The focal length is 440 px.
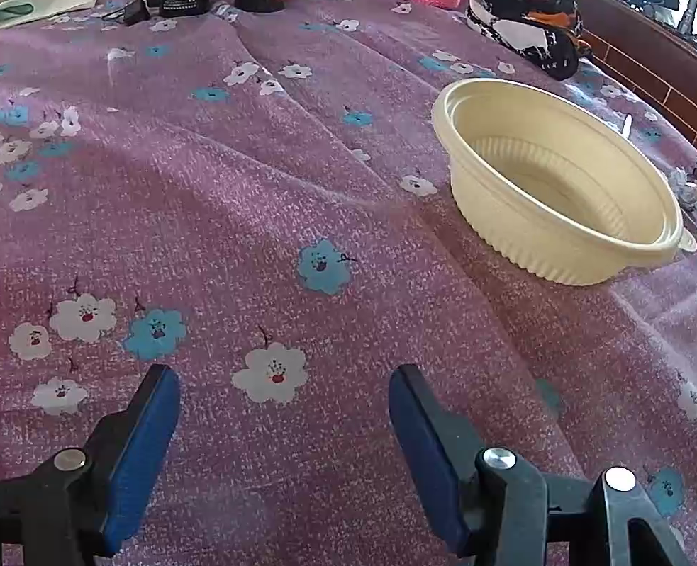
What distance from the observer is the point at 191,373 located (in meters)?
0.14

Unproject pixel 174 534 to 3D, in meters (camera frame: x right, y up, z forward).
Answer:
(-0.047, -0.073, 0.102)

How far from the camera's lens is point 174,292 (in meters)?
0.16

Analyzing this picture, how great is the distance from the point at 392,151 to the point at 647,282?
173 millimetres

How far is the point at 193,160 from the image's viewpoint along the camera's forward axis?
19.8cm

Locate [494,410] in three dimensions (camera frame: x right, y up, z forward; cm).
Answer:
(5.1, -4.3, 13.9)

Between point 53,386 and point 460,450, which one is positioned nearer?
point 460,450

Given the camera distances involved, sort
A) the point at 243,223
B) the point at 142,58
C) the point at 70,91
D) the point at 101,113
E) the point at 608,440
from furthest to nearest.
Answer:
1. the point at 142,58
2. the point at 70,91
3. the point at 101,113
4. the point at 243,223
5. the point at 608,440

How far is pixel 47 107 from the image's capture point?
216 millimetres

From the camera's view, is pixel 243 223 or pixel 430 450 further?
pixel 243 223

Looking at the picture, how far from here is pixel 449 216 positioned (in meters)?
0.21

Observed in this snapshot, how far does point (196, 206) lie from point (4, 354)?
0.355ft

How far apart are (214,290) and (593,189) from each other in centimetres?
22.6

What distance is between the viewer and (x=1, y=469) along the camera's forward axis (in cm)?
9.5

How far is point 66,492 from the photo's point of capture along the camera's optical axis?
0.194 feet

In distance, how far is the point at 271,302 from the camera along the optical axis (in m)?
0.16

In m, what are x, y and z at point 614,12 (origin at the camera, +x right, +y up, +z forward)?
(0.708, 0.654, 0.793)

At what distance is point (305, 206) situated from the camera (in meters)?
0.20

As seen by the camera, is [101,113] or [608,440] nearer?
[608,440]

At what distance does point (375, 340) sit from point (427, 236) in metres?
0.05

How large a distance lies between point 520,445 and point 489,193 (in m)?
0.10

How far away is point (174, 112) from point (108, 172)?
67 millimetres

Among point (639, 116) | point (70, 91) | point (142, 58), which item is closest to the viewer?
point (70, 91)
